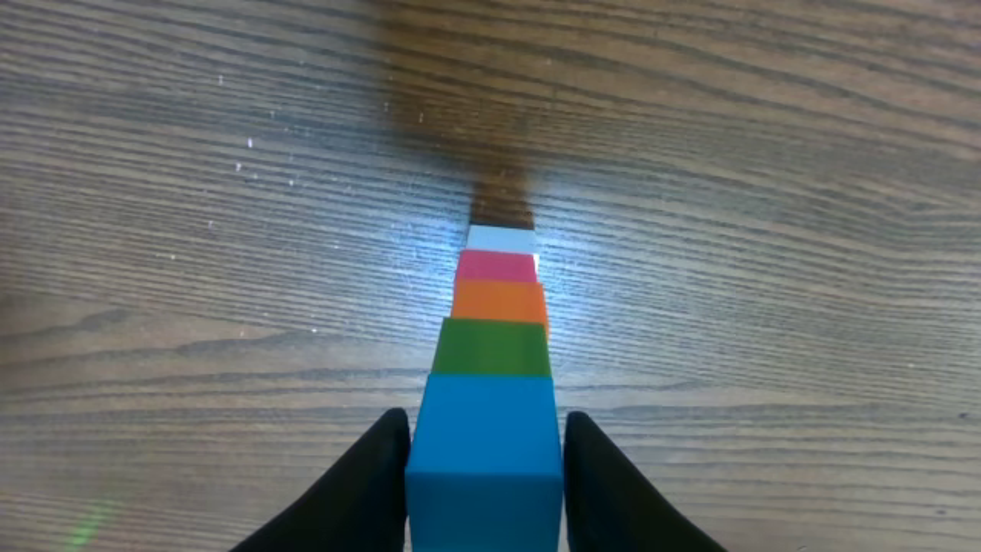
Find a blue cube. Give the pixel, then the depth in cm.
(486, 462), 7.7 cm
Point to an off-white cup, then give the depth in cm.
No off-white cup visible.
